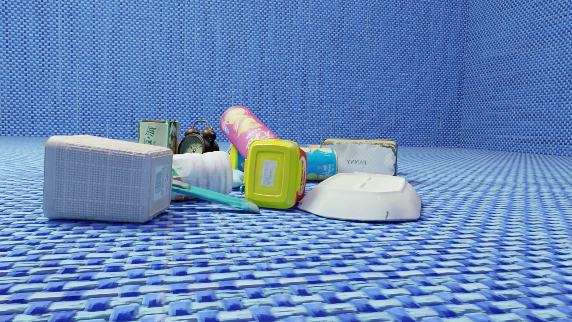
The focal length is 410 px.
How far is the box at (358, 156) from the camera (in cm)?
90.2
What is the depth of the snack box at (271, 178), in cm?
57.2
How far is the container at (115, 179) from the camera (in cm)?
46.7
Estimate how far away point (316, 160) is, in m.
0.789
